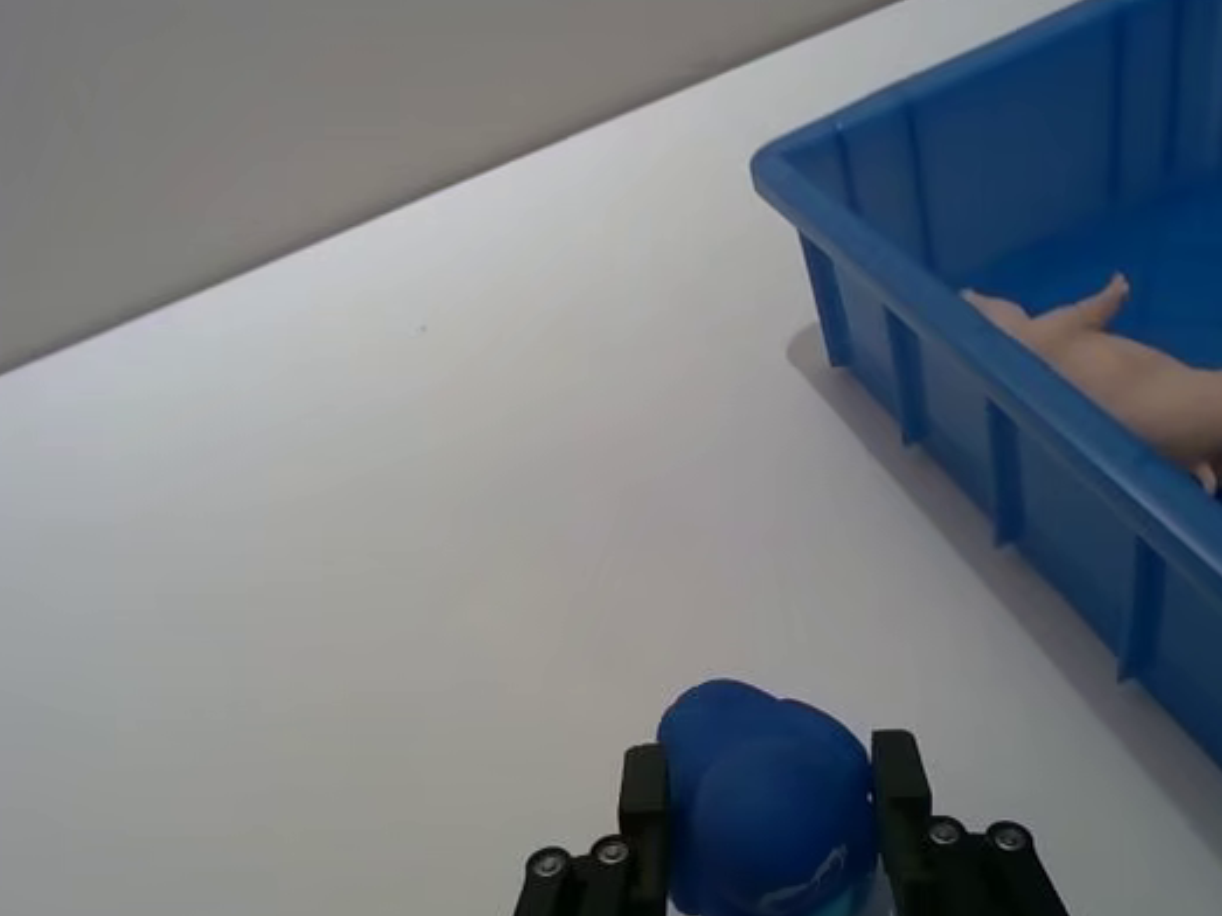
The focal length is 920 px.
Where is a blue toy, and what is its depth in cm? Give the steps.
Position in the image: (767, 812)
Edge pixels: (674, 821), (872, 804)
Apparent size = sqrt((872 - 674)^2 + (821 - 804)^2) = 199 px
Actual size: about 3.4 cm
Depth = focal length * actual size / apparent size = 920 * 3.4 / 199 = 15.7 cm
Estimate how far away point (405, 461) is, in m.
0.32
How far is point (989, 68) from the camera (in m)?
0.26
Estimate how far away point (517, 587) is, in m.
0.26
